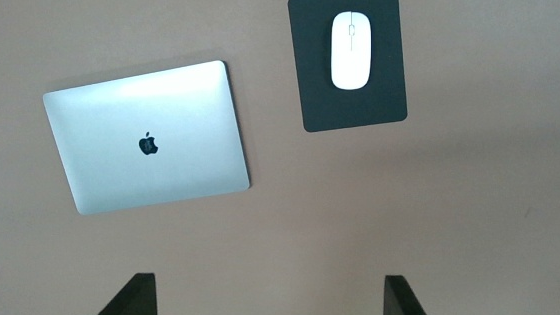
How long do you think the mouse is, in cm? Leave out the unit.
11.1
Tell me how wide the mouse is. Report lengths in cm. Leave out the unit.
5.8
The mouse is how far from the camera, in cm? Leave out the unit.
56.7
